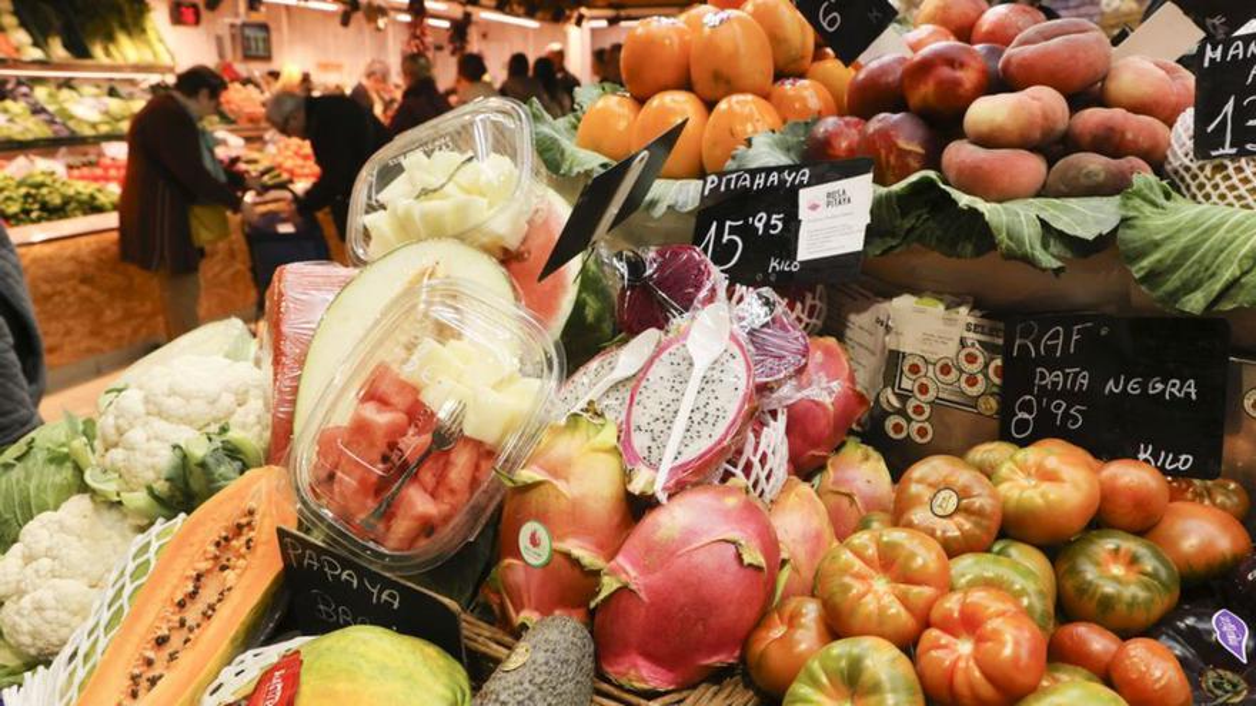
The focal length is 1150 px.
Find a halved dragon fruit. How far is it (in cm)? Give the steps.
Pixel: (700, 425)
Edge pixels: (632, 491), (741, 338)
Apparent size = sqrt((741 - 632)^2 + (491 - 338)^2) = 188 px
Physical size ≈ 11.0 cm
Distance from the camera = focal length * physical size / apparent size = 1150 * 11.0 / 188 = 67.3 cm
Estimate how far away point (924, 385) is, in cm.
80.9
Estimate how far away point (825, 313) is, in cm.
87.6
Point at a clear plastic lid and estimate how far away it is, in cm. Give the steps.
Pixel: (413, 422)
Edge pixels: (341, 548), (507, 305)
Apparent size = sqrt((507 - 341)^2 + (548 - 305)^2) = 294 px
Physical size ≈ 17.1 cm
Distance from the camera = focal length * physical size / apparent size = 1150 * 17.1 / 294 = 66.9 cm
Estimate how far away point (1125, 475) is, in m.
0.66
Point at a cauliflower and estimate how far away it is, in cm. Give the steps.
Pixel: (177, 414)
Edge pixels: (97, 451), (264, 377)
Apparent size = sqrt((264 - 97)^2 + (451 - 377)^2) = 183 px
Physical size ≈ 12.2 cm
Distance from the camera = focal length * physical size / apparent size = 1150 * 12.2 / 183 = 76.7 cm
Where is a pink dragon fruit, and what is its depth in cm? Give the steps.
Pixel: (561, 522)
Edge pixels: (524, 625), (593, 420)
Apparent size = sqrt((593 - 524)^2 + (625 - 420)^2) = 216 px
Physical size ≈ 12.0 cm
Distance from the camera = focal length * physical size / apparent size = 1150 * 12.0 / 216 = 63.9 cm
